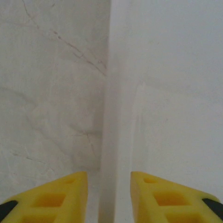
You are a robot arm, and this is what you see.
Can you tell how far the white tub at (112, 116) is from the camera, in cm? About 12.8 centimetres from the camera.
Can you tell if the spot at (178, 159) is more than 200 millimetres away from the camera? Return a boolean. false
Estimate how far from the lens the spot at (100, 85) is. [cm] I'd estimate 12.7 centimetres.
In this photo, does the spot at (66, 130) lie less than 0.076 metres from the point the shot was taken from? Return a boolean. false
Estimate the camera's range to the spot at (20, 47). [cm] It's roughly 12.5 centimetres from the lens.
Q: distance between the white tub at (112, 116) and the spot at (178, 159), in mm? Straight line: 55 millimetres.
